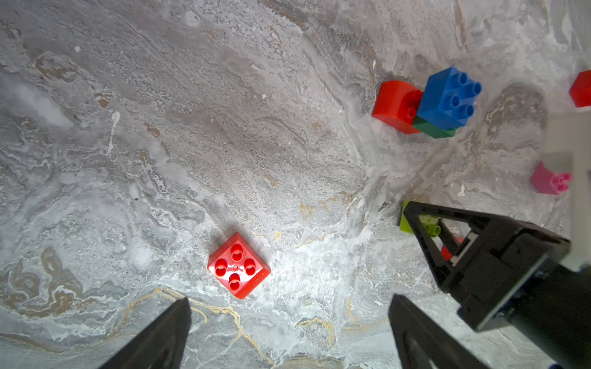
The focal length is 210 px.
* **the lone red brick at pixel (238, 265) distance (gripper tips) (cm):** 7.9
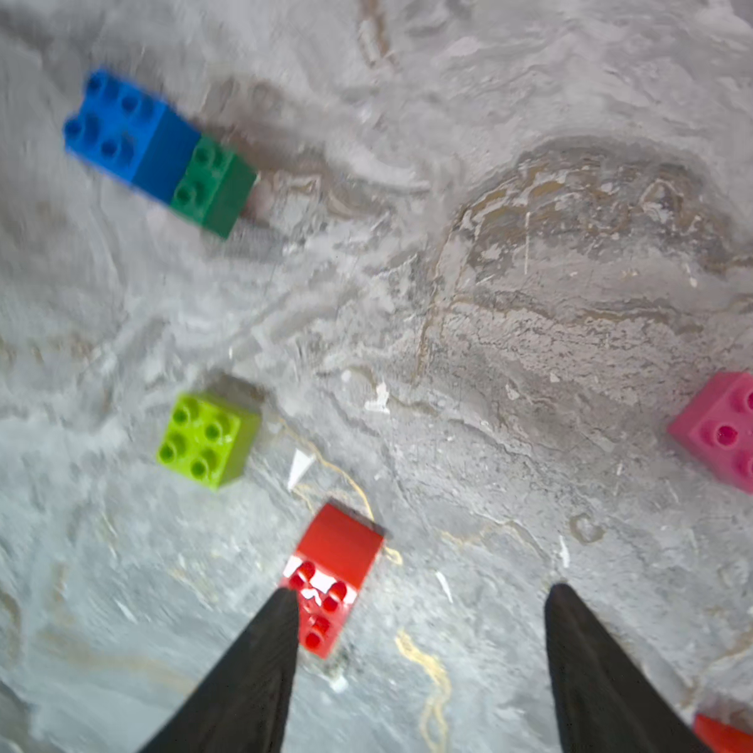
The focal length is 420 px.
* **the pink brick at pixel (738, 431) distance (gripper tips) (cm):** 13.8
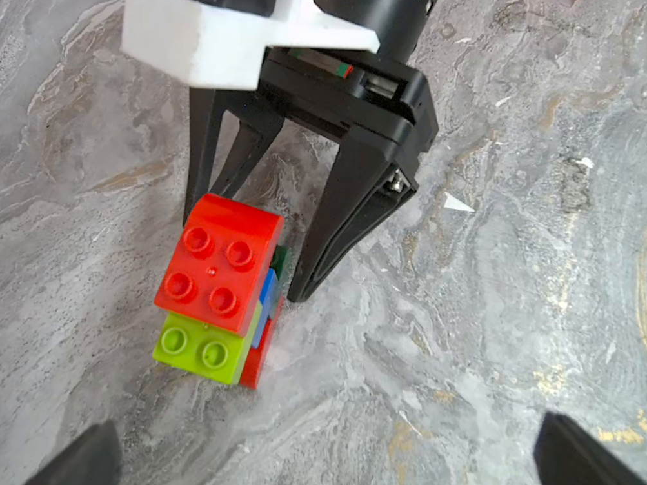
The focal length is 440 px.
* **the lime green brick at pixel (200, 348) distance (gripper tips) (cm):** 7.9
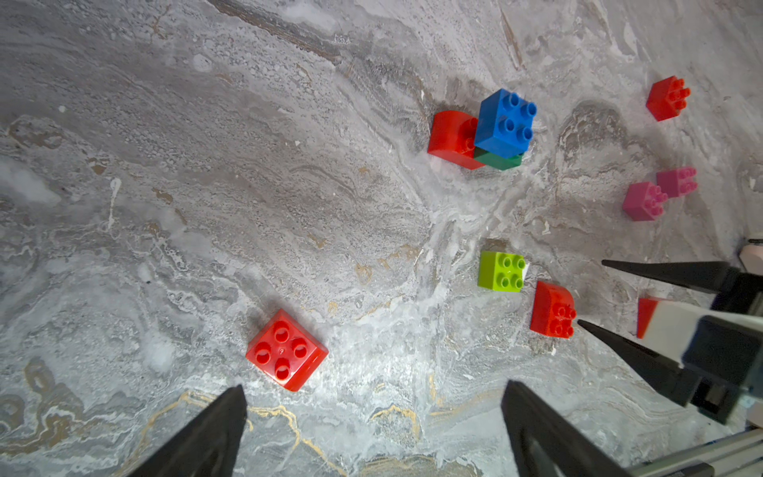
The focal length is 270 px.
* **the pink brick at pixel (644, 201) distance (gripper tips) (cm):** 37.2
